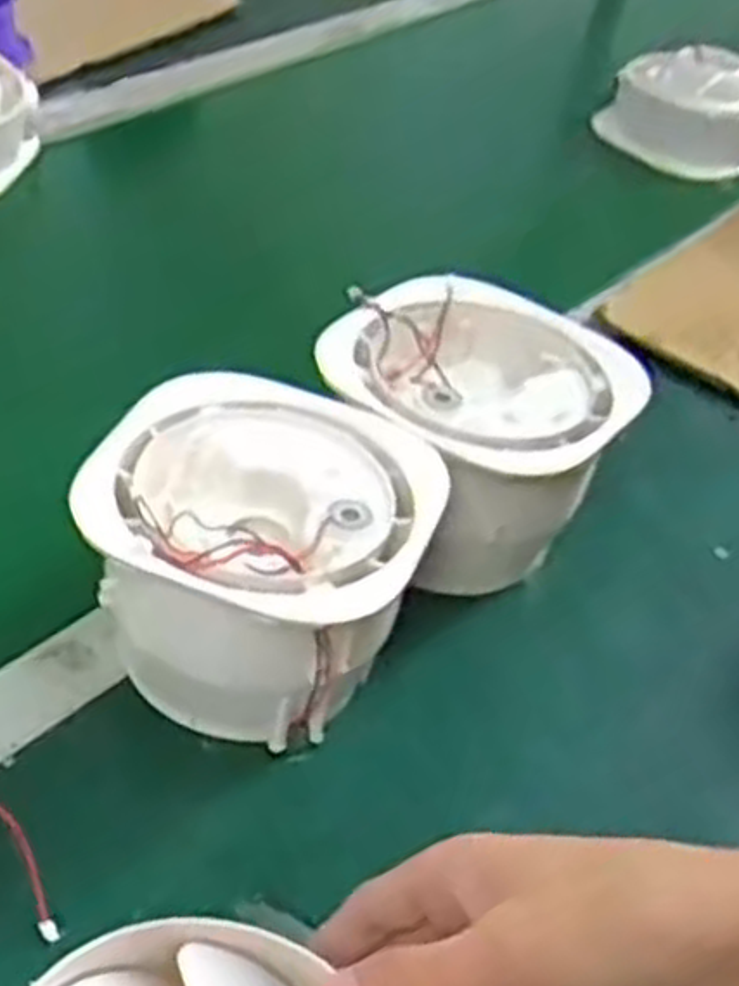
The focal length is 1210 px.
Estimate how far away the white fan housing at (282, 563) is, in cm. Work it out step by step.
Edge pixels: (313, 391), (167, 719)
Real size ≈ 15.8 cm
Apparent size = √((313 − 167)² + (719 − 391)²) = 359 px
Depth = focal length × real size / apparent size = 1210 × 15.8 / 359 = 53.3 cm
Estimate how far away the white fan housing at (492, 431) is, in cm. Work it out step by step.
Edge pixels: (324, 382), (652, 382)
Real size ≈ 16.2 cm
Apparent size = 652 − 324 = 328 px
Depth = focal length × real size / apparent size = 1210 × 16.2 / 328 = 59.8 cm
